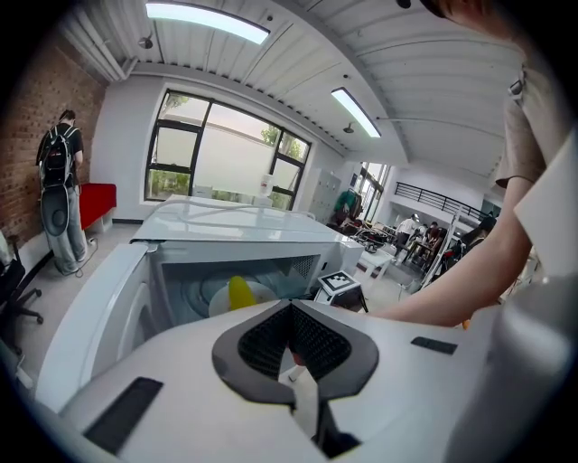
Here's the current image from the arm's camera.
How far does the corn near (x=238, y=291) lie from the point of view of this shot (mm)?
268 millimetres

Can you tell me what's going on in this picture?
A wide fisheye view from a gripper shows an open white microwave-like appliance with a yellow item inside, in a bright workshop-like room with a few people around.

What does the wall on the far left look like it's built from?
It appears to be made of reddish-brown brick.

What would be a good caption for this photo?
A gripper's-eye view of an open white appliance in a busy, bright room.

